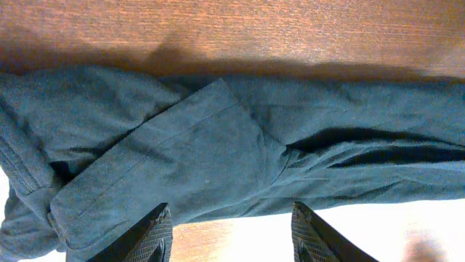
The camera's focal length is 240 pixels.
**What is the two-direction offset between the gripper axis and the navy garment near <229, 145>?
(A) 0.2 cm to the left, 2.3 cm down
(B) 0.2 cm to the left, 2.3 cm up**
A

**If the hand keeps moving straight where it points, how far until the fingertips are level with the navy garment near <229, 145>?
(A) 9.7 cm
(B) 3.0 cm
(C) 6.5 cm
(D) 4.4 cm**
A

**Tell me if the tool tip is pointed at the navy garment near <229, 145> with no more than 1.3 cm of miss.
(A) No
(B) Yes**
A

